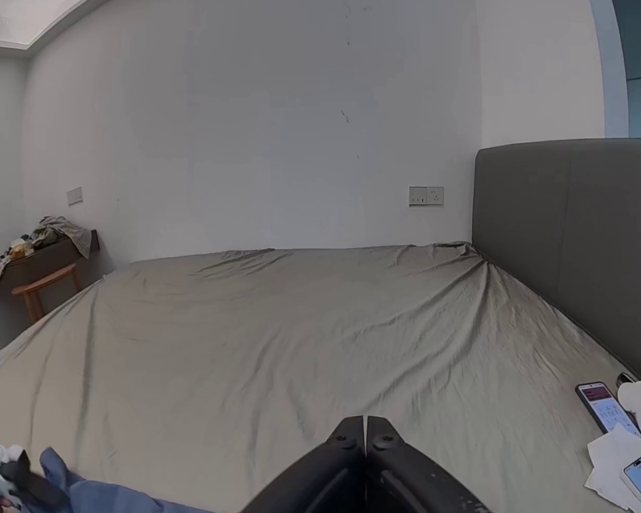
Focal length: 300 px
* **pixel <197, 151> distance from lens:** 57 in
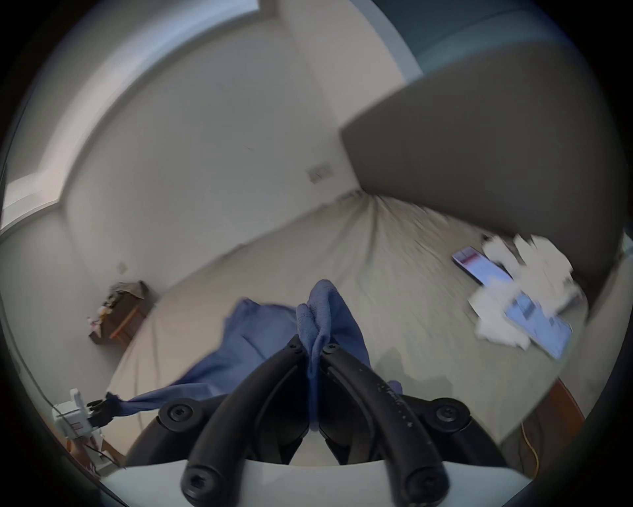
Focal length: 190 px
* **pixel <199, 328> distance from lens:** 25 in
